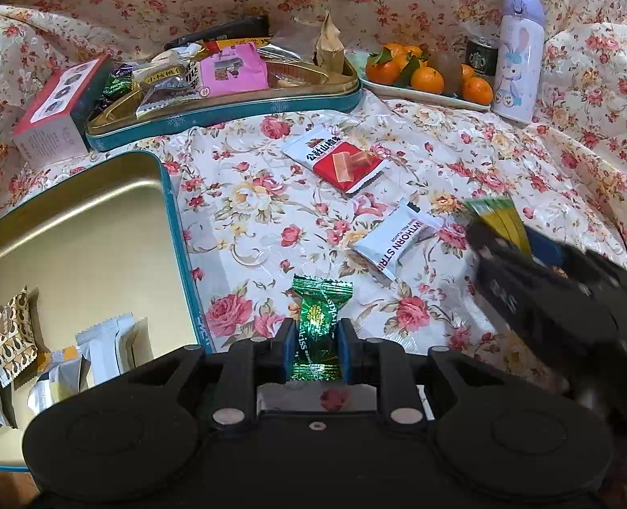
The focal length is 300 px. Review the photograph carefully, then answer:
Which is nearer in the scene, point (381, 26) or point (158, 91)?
point (158, 91)

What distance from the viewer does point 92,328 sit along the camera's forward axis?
137 millimetres

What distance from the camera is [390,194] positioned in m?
0.226

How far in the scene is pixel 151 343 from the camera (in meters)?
0.155

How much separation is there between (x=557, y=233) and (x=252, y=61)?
0.344m

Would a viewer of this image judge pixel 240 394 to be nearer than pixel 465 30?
Yes

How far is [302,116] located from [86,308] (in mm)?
240

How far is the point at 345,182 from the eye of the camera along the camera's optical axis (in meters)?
0.220

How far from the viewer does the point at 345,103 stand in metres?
0.272

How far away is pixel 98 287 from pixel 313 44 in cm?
34.1

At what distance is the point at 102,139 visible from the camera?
0.230 m

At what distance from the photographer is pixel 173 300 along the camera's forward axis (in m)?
0.170

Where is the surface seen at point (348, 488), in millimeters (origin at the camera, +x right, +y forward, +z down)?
(6, 40, 40)

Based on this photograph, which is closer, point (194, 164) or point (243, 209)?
point (243, 209)

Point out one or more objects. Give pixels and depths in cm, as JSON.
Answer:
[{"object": "white rectangular sachet", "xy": [397, 240], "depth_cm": 18.4}, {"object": "shiny green foil-wrapped candy", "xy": [319, 325], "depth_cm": 14.9}, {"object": "red-and-white wrapped snack", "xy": [342, 164], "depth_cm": 22.7}, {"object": "open teal-rimmed gold tin", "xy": [175, 221], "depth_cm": 16.8}]

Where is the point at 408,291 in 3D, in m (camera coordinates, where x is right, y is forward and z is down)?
(0.059, 0.182, 0.023)

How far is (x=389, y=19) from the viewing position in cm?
32.0

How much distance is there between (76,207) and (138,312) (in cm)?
12.9
